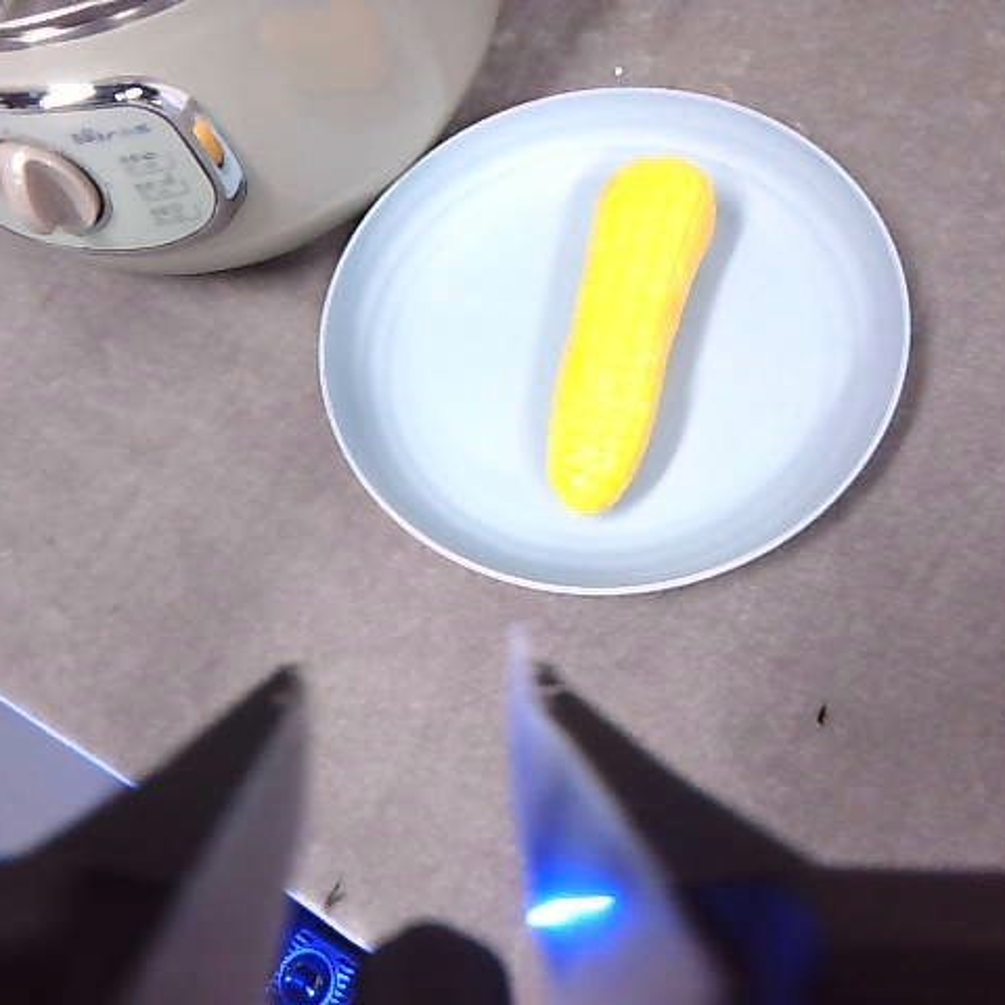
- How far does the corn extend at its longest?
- About 13.1 cm.
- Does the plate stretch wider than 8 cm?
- Yes.
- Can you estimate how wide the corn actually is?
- About 3.5 cm.
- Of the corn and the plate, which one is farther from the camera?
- The plate.
